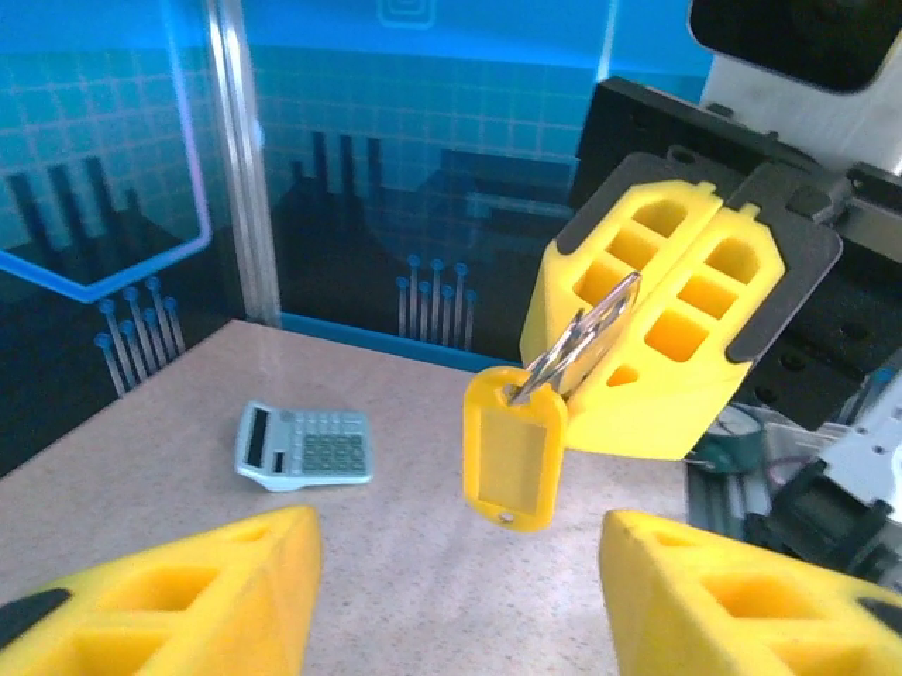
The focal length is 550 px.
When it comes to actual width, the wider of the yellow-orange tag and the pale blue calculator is the pale blue calculator.
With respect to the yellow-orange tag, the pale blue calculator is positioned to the left in the frame.
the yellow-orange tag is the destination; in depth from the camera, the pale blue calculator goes closer
